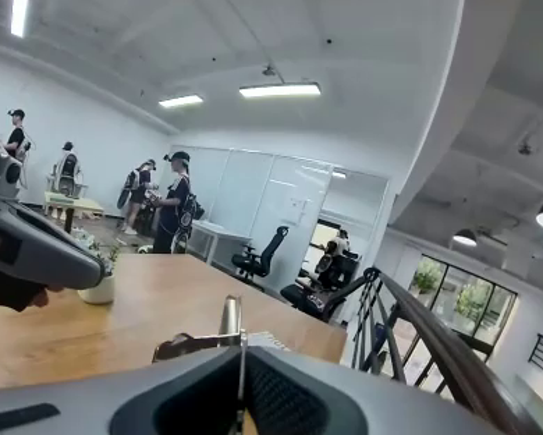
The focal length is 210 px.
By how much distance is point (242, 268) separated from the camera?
10.012 feet

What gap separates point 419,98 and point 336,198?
2.33 m

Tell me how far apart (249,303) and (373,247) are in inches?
107.10

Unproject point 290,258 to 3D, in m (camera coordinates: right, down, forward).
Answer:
(0.325, 0.689, 3.462)

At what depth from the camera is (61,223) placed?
8.781ft

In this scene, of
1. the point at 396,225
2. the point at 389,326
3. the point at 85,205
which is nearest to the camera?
the point at 389,326

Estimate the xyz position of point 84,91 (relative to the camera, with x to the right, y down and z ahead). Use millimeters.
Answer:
(-3795, -2827, 3068)

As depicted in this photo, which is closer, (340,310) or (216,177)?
(340,310)

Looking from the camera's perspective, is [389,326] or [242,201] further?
[242,201]

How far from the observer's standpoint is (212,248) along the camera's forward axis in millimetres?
2945

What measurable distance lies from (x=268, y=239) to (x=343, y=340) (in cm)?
293.9

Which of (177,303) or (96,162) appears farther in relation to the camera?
(96,162)

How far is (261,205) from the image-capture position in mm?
3802

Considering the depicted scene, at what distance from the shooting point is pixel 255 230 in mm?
3725

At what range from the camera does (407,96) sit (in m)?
2.62

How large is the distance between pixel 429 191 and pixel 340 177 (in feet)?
7.66

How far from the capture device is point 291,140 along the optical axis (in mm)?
3852

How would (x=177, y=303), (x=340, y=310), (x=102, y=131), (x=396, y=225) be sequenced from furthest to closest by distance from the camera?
(x=396, y=225) → (x=102, y=131) → (x=340, y=310) → (x=177, y=303)

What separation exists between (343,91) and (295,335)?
3616 mm

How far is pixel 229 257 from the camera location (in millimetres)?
3400

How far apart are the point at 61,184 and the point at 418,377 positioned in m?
8.79

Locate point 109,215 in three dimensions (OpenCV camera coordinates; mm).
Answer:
(-3704, -142, 3953)

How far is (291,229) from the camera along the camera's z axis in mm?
3557
